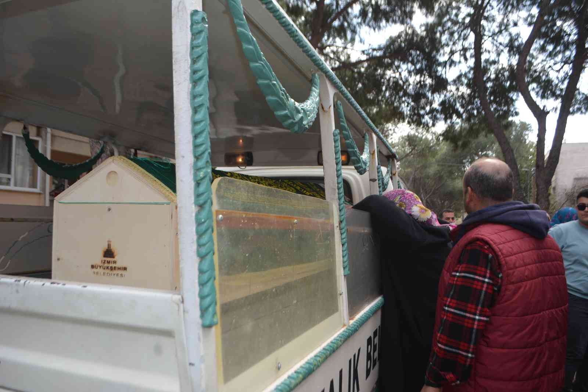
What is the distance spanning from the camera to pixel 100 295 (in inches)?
46.6

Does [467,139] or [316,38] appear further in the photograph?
[467,139]

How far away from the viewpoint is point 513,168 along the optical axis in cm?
927

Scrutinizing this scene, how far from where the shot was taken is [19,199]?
30.5 ft

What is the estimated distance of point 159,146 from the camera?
3795 mm

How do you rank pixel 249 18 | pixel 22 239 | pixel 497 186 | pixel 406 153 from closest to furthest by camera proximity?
pixel 249 18 → pixel 497 186 → pixel 22 239 → pixel 406 153

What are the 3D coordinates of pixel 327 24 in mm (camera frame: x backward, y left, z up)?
(-8484, -623, 3183)

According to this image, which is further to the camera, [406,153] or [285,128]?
[406,153]

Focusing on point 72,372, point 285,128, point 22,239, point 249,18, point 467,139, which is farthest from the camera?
point 467,139

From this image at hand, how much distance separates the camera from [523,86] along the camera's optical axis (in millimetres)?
9227

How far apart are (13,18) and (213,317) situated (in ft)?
4.36

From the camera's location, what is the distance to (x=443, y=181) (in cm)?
3150

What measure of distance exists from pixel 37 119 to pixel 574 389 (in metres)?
4.27

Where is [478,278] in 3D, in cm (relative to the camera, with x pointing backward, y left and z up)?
(-179, -72, -32)

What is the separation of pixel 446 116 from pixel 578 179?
20.9 metres

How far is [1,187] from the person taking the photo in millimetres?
9023

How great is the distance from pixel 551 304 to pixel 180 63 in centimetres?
174

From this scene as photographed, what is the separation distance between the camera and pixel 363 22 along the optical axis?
876cm

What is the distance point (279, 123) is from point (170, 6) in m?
1.46

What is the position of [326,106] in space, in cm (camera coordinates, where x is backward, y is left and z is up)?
(-209, -15, 41)

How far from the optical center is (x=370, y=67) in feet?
29.5

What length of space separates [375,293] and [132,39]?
190 centimetres

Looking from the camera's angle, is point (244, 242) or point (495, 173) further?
point (495, 173)
